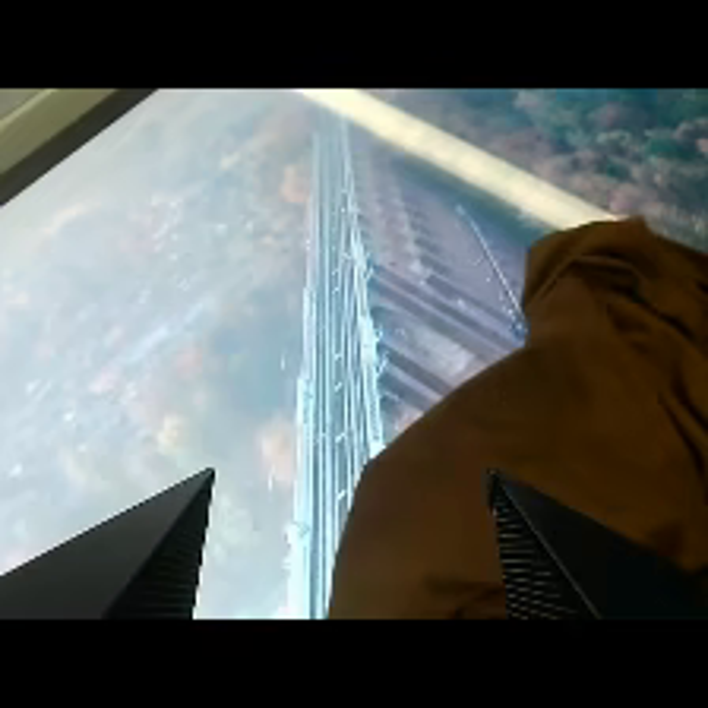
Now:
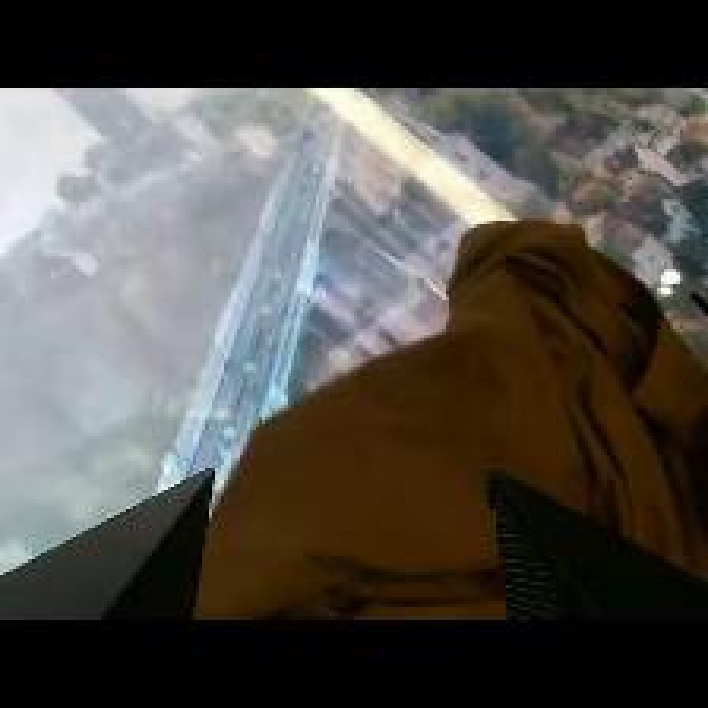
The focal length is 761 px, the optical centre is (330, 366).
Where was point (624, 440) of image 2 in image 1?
out of view
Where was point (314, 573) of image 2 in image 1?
[436, 596]
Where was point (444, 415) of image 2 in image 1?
[536, 427]
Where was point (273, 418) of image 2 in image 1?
[379, 455]
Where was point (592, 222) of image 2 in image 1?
[656, 210]
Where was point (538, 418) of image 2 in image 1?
[631, 413]
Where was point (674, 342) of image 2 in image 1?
out of view
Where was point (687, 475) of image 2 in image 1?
out of view
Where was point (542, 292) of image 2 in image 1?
[614, 289]
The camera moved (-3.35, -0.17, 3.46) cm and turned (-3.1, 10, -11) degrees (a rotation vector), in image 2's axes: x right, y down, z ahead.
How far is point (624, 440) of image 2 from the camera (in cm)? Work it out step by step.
Match in image 1: out of view, so can't triangulate
Estimated depth ≈ 49.4 cm
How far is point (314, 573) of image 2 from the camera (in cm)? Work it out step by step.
Match in image 1: (436, 596)
Lens distortion: small
With the camera's turn undone = (436, 596) rotated by (3.1, -10, 11) degrees = (262, 554)
Shift in x = 262 - 314 = -52 px
Pixels from centre = 262 - 330 = -68 px
Depth = (focal length · move right - pixels from centre · move ahead) / shift = (761 · (-3.35) - (-68) · 3.46) / (-52) = (-2549.35 - (-235.28)) / (-52) = -2314.07 / (-52) = 44.5 cm
